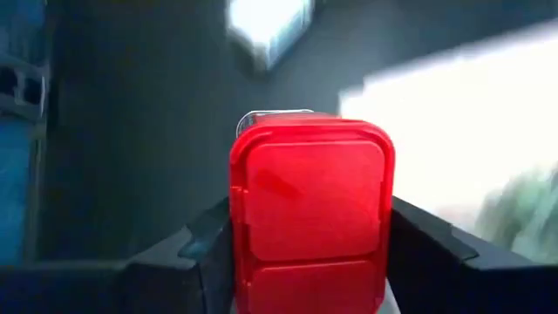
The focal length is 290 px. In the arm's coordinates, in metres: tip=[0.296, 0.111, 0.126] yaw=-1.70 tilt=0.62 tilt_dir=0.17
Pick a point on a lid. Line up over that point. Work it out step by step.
Lid: at (311, 131)
Going straight down, the gripper lands at: (307, 205)
Error right in the image ≈ 0.006 m
Error up in the image ≈ 0.017 m
Image right, in the arm's axes = (cos(yaw), sin(yaw)) = (cos(-1.70), sin(-1.70)) = (-0.129, -0.992)
Image up, in the arm's axes = (-sin(yaw), cos(yaw)) = (0.992, -0.129)
Move = error right · image right + error up · image up = 0.006 · (-0.129, -0.992) + 0.017 · (0.992, -0.129) = (0.016, -0.008) m
New position = tip + move = (0.296, 0.111) + (0.016, -0.008) = (0.312, 0.103) m
Distance to move = √(0.016² + (-0.008)²) = 0.018 m
Lined up already (within 0.02 m)? 0.018 < 0.02, so yes
